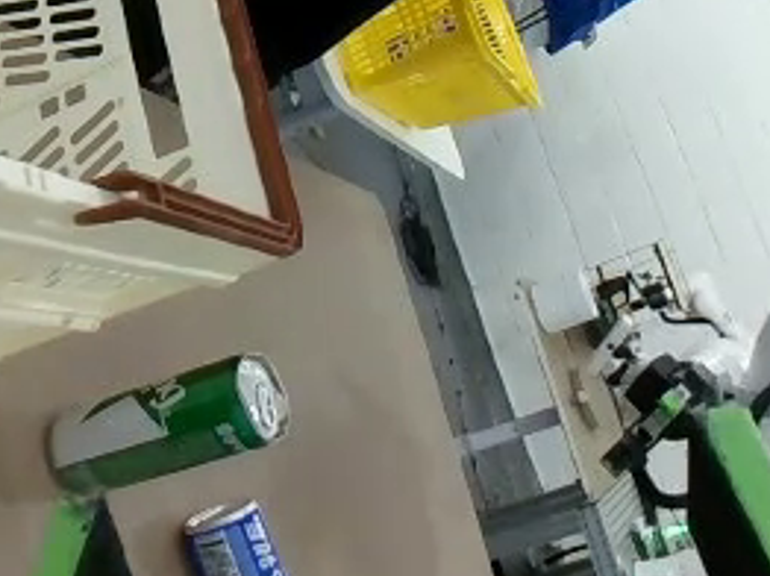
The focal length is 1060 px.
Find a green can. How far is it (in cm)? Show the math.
Pixel: (216, 412)
Edges: (155, 385), (179, 467)
Size in the image = sqrt((179 - 155)**2 + (467 - 385)**2) = 85 px
Actual size ~ 4.7 cm
Depth = focal length * actual size / size in the image = 1060 * 4.7 / 85 = 58.6 cm
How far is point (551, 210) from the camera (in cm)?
467.9
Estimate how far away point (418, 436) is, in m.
1.141
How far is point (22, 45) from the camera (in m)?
0.581
